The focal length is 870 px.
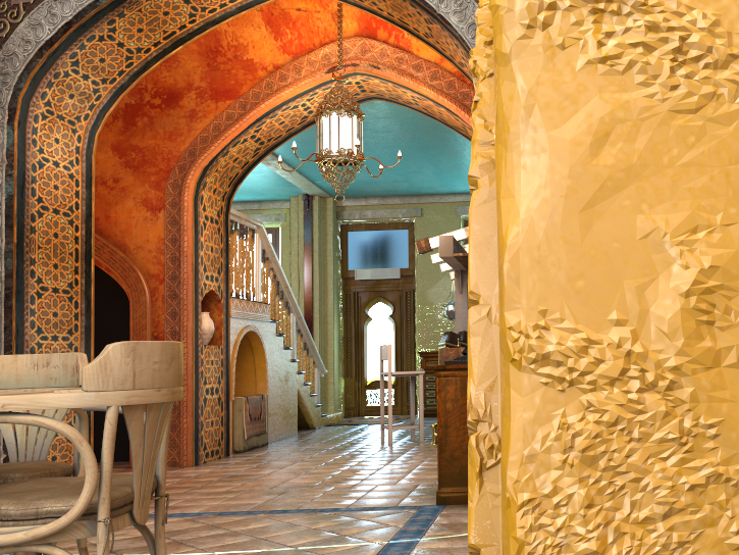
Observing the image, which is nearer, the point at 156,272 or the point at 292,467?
the point at 292,467

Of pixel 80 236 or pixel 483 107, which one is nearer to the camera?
pixel 483 107

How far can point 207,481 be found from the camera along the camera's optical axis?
871 centimetres

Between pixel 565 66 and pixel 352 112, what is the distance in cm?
851

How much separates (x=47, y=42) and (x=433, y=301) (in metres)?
11.1

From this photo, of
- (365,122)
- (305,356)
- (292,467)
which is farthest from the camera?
(305,356)

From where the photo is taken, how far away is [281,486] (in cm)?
801

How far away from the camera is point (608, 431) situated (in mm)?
570

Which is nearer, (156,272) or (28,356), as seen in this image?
(28,356)

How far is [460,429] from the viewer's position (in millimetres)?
6412

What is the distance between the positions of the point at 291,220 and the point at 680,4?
688 inches

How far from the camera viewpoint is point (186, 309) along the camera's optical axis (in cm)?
1018

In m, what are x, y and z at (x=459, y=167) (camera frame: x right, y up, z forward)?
(1.55, 1.91, 15.27)

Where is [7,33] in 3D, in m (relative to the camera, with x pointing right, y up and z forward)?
(-2.70, 1.84, 7.35)

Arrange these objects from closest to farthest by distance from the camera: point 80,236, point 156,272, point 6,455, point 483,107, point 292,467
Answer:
point 483,107 → point 6,455 → point 80,236 → point 292,467 → point 156,272

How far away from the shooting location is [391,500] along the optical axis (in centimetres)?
677

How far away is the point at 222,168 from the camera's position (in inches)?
426

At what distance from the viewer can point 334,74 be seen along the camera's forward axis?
9.23 m

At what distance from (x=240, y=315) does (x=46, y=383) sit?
7.11m

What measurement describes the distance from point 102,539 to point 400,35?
7793 millimetres

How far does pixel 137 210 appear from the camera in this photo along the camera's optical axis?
1049 centimetres

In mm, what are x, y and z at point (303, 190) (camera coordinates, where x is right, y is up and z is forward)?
(-1215, 1635, 17082)

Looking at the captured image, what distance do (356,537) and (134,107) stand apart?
6772mm
